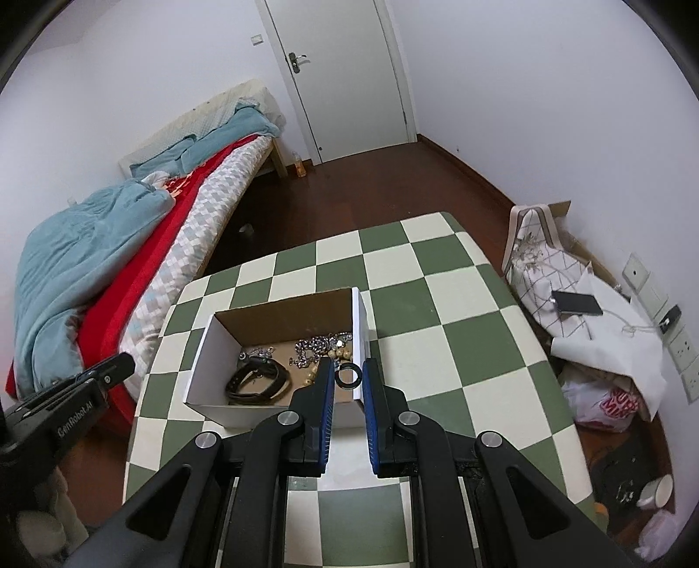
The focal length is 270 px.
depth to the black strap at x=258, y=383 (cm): 30.0
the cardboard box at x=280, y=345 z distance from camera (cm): 33.2
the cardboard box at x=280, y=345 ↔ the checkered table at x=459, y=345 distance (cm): 21.5
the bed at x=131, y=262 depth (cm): 58.7
